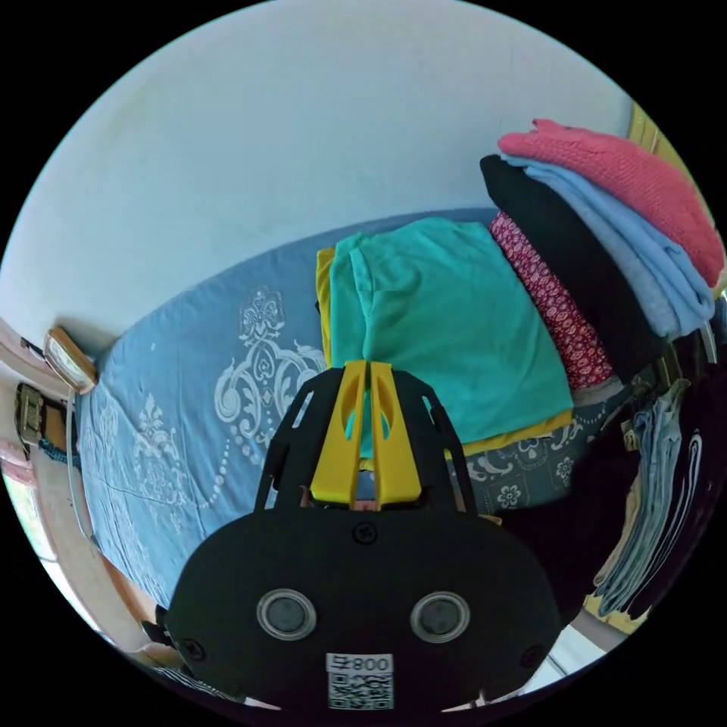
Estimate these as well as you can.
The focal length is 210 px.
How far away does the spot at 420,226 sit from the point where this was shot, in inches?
14.8 in
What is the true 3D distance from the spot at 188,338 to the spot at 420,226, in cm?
66.7 cm
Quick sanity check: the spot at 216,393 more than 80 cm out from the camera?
no
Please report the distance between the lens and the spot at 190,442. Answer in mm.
396 mm
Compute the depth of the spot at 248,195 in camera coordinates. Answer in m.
0.357 m
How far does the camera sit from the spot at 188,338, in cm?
48.2 cm
